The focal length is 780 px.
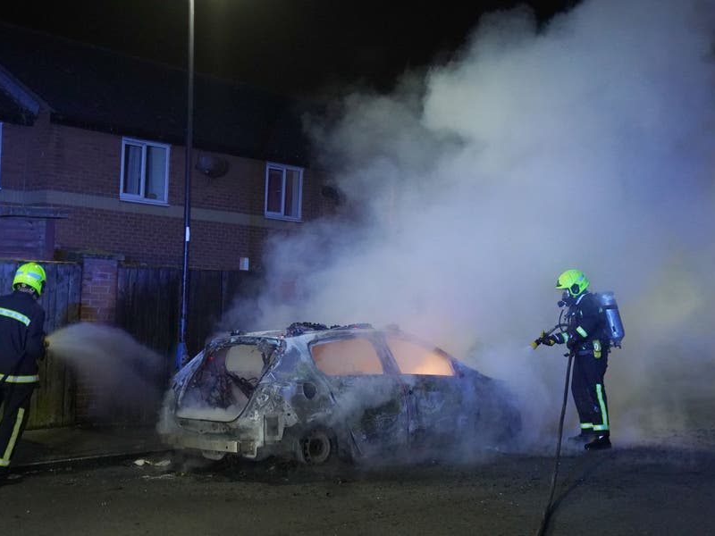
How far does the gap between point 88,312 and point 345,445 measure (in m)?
4.37

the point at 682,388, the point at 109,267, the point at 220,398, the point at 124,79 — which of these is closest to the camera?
the point at 220,398

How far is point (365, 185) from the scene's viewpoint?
1250cm

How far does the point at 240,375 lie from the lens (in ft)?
24.8

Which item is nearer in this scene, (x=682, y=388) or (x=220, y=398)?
(x=220, y=398)

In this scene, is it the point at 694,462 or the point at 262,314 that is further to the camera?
the point at 262,314

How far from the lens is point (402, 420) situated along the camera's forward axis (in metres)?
7.18

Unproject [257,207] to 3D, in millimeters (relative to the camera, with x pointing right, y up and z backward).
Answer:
(-2339, 1415, -18185)

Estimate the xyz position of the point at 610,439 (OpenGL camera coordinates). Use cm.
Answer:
(285, -192, -881)

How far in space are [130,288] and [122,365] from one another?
1.01 metres

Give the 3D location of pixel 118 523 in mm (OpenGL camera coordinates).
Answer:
(-1680, -1799, -5427)

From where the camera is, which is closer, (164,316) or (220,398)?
(220,398)

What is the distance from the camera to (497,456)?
775 cm

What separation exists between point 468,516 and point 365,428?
1521 millimetres

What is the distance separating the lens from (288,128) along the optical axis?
1937 cm

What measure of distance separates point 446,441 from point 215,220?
11107 mm

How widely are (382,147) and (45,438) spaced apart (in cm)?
658

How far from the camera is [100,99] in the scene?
16.1m

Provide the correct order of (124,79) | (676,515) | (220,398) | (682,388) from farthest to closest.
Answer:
(124,79), (682,388), (220,398), (676,515)

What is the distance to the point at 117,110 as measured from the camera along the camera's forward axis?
52.6 feet

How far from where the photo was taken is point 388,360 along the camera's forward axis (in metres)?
7.45

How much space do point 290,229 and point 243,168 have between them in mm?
1984

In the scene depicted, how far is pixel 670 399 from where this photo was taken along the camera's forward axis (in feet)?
40.9
